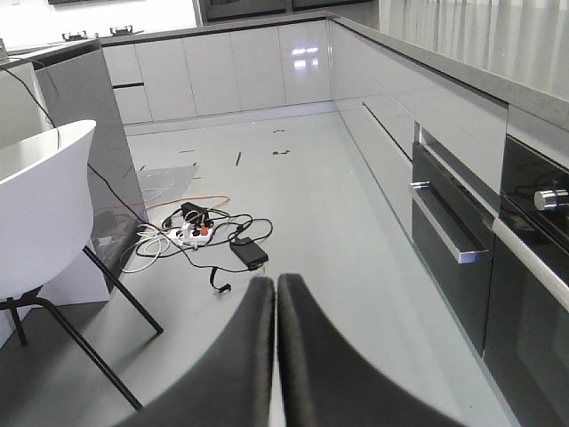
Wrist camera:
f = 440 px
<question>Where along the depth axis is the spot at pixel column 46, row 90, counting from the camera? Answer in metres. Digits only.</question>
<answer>1.42</answer>
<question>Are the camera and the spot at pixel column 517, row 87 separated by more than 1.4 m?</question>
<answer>no</answer>
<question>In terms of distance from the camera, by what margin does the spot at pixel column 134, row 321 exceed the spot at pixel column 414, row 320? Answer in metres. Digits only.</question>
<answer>0.21</answer>
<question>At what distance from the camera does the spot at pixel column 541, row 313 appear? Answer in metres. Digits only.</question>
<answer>0.77</answer>
